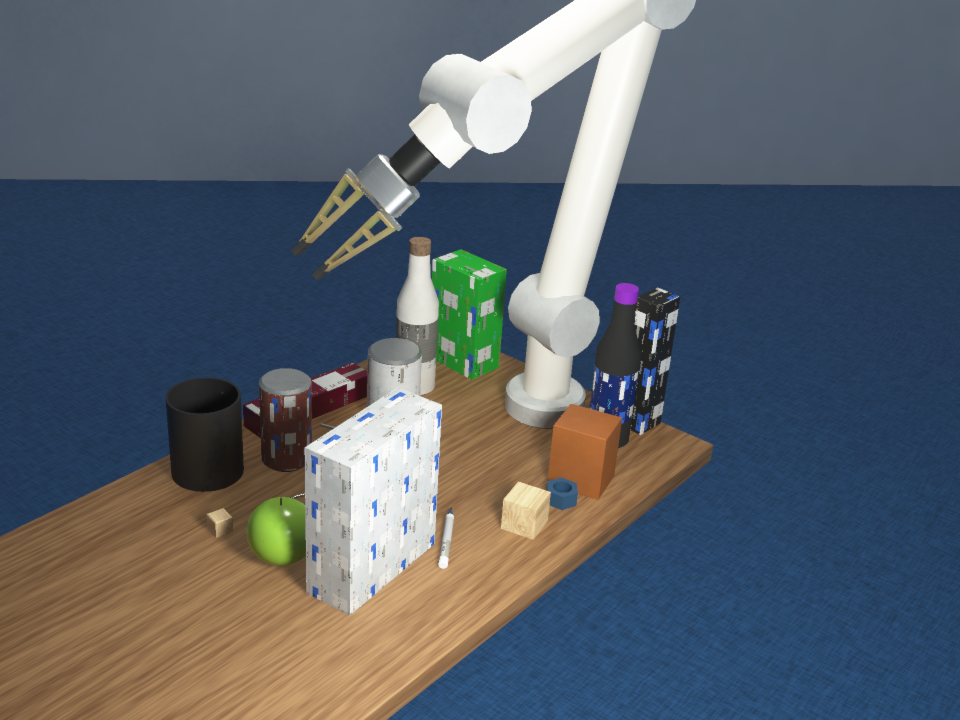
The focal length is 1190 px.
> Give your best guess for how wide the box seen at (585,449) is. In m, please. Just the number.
0.09
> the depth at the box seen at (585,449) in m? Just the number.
1.50
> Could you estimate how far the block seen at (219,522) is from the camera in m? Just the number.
1.40
